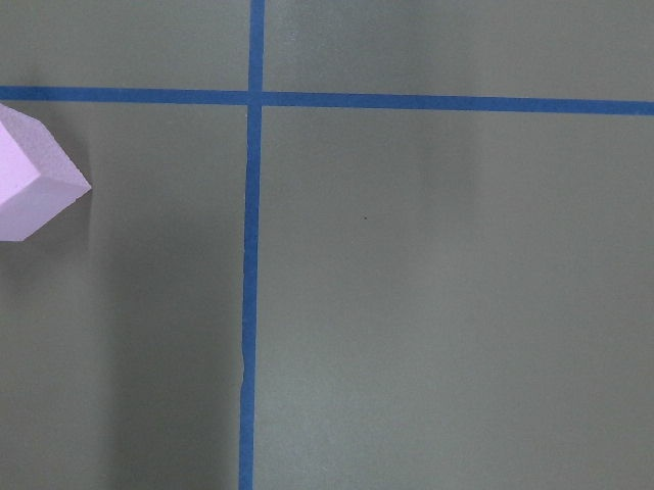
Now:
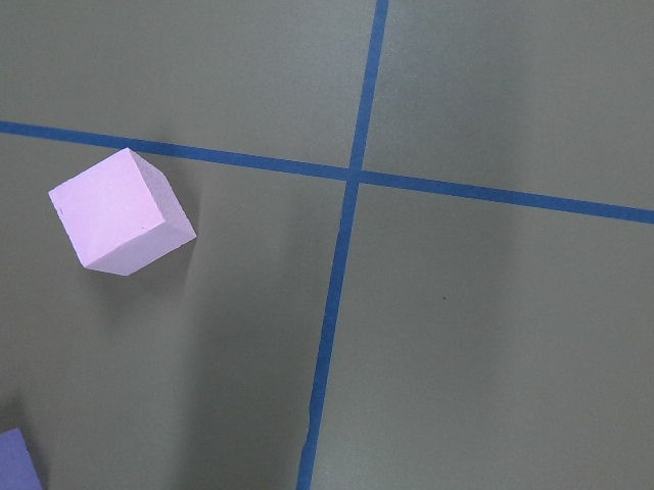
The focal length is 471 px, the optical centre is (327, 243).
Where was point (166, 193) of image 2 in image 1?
[44, 143]
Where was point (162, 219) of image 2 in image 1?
[37, 173]
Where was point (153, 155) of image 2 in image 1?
[24, 102]
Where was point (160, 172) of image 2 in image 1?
[36, 120]
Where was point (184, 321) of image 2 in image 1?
[95, 279]
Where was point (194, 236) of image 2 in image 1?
[89, 187]
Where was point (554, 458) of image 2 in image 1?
[487, 359]
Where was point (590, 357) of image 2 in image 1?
[515, 257]
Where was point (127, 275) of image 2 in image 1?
[22, 240]
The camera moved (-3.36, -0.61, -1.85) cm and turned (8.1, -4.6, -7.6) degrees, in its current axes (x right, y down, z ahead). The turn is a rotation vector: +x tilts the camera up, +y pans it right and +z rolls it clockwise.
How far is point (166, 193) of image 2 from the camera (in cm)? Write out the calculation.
Match in image 1: (44, 143)
Lens distortion: small
Corrected for the turn = (44, 143) rotated by (-8.1, 4.6, 7.6) degrees = (109, 182)
Shift in x = 109 − 166 = -57 px
Pixels from centre = 109 − 327 = -218 px
Depth = (focal length × move right − pixels from centre × move ahead) ÷ shift = (471 × (-3.36) − (-218) × (-1.85)) ÷ (-57) = (-1582.56 − 403.3) ÷ (-57) = -1985.86 ÷ (-57) = 34.8 cm
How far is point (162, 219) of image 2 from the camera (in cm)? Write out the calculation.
Match in image 1: (37, 173)
Lens distortion: small
Corrected for the turn = (37, 173) rotated by (-8.1, 4.6, 7.6) degrees = (97, 208)
Shift in x = 97 − 162 = -65 px
Pixels from centre = 97 − 327 = -230 px
Depth = (focal length × move right − pixels from centre × move ahead) ÷ shift = (471 × (-3.36) − (-230) × (-1.85)) ÷ (-65) = (-1582.56 − 425.5) ÷ (-65) = -2008.06 ÷ (-65) = 30.9 cm
